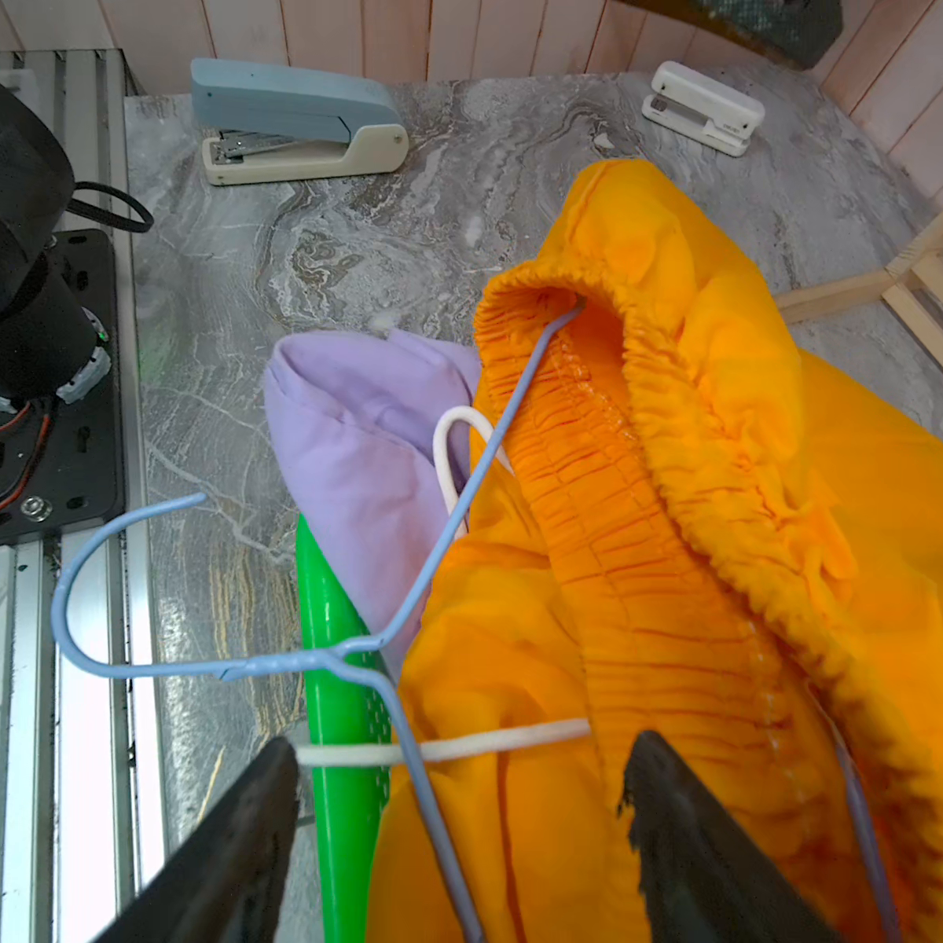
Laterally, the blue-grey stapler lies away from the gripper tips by 0.12 metres to the left.
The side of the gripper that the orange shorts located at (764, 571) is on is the right.
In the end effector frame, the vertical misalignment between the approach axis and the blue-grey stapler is 0.12 metres up.
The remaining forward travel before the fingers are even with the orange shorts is 0.05 metres.
